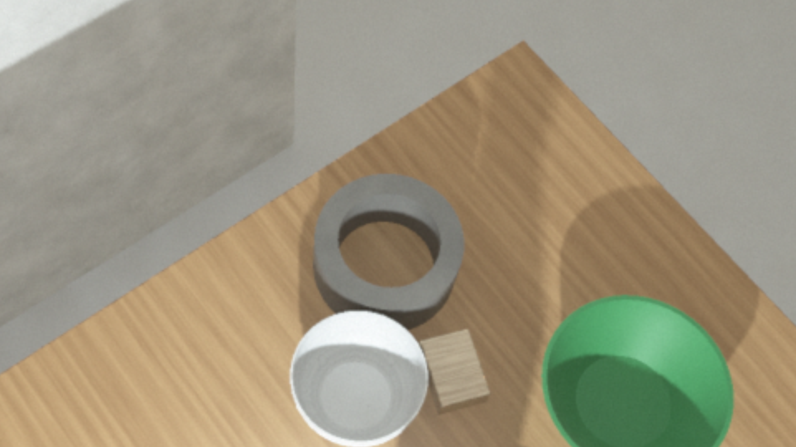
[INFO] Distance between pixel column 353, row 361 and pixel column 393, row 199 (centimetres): 13 centimeters
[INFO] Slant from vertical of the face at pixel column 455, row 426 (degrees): 90°
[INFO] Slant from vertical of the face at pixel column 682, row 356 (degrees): 38°
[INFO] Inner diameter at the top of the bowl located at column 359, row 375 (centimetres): 9 centimeters
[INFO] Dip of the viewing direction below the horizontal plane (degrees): 64°
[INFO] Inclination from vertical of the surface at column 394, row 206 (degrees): 0°
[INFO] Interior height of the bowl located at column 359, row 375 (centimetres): 5 centimeters
